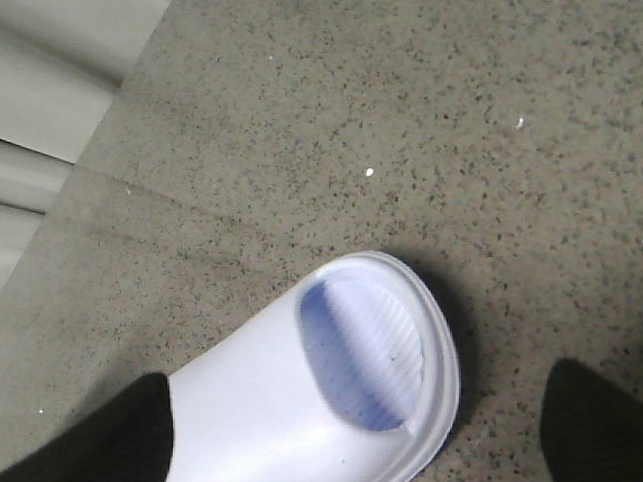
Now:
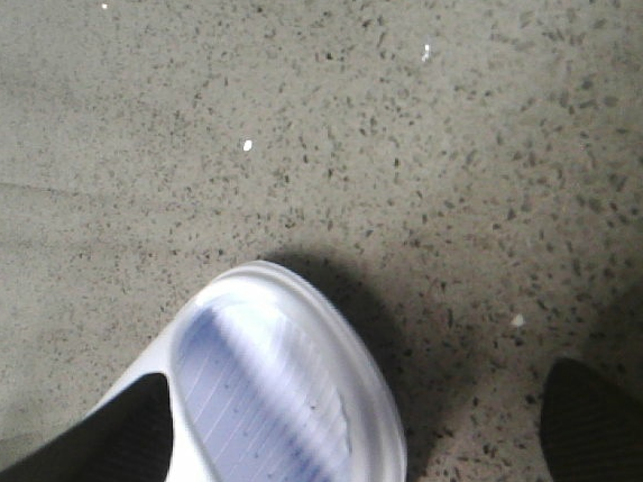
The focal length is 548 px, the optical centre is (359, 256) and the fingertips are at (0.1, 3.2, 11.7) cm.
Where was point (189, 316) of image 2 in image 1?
[310, 282]
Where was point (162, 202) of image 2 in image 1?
[290, 207]
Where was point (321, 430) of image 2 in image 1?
[396, 375]
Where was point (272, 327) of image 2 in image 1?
[372, 298]
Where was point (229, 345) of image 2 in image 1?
[333, 311]
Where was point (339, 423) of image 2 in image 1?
[414, 365]
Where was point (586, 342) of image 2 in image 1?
[604, 331]
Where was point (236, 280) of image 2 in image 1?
[352, 260]
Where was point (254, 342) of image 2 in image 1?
[353, 310]
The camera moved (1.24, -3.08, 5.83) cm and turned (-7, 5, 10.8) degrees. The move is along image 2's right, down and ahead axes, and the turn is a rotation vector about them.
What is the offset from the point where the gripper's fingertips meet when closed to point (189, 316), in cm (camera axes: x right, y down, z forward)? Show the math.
Same point in image 1: (310, 282)
Lens distortion: small
Without the rotation = (310, 282) rotated by (7, -5, -10.8) degrees = (261, 229)
Disparity in y = 229 - 316 = -87 px
Pixels from centre = 229 - 256 = -27 px
Depth = (focal length · move down - pixels from centre · move ahead) / disparity = (548 · (-3.08) - (-27) · 5.83) / (-87) = (-1687.84 - (-157.41)) / (-87) = -1530.43 / (-87) = 17.6 cm
Right of the camera = (x - centre x) · depth / focal length = (189 - 359) · 17.6 / 548 = -5.5 cm
Down from the camera = (y - centre y) · depth / focal length = (316 - 256) · 17.6 / 548 = 1.9 cm
From the fingertips = (right, down, depth) - fingertips = (-5.5, 1.9, 17.6) - (0.1, 3.2, 11.7) = (-5.6, -1.3, 5.9) cm
Would closing now pinch that exact spot? no
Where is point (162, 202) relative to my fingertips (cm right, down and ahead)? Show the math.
Same point in image 1: (290, 207)
Lens distortion: small
Without the rotation = (290, 207) rotated by (7, -5, -10.8) degrees = (225, 156)
Disparity in x = 225 - 162 = 63 px
Pixels from centre = 225 - 359 = -134 px
Depth = (focal length · move right - pixels from centre · move ahead) / disparity = (548 · 1.24 - (-134) · 5.83) / 63 = (679.52 - (-781.22)) / 63 = 1460.74 / 63 = 23.2 cm
Right of the camera = (x - centre x) · depth / focal length = (162 - 359) · 23.2 / 548 = -8.3 cm
Down from the camera = (y - centre y) · depth / focal length = (202 - 256) · 23.2 / 548 = -2.3 cm
From the fingertips = (right, down, depth) - fingertips = (-8.3, -2.3, 23.2) - (0.1, 3.2, 11.7) = (-8.4, -5.5, 11.5) cm
Would closing now pinch that exact spot? no
